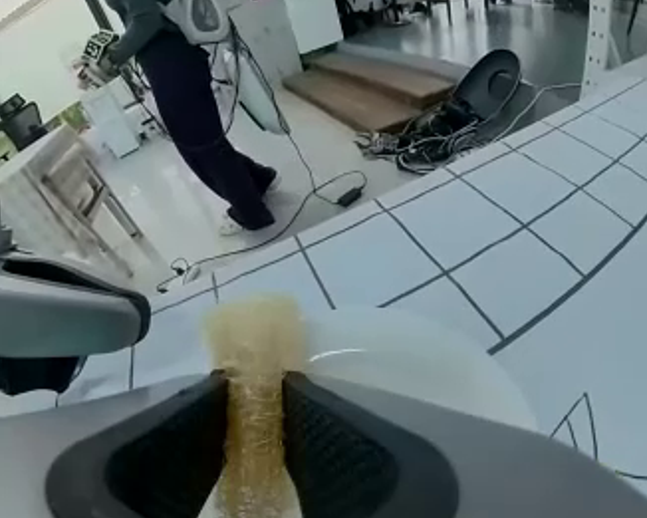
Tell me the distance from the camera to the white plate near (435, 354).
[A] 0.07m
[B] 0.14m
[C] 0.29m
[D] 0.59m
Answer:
B
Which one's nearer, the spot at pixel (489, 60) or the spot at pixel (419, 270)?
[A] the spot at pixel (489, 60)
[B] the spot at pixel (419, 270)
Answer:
B
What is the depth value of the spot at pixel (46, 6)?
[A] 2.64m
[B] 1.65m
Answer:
B
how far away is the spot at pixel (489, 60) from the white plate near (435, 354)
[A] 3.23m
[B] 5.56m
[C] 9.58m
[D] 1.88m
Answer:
D
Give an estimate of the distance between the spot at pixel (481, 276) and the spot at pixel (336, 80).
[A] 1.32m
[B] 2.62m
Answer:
B
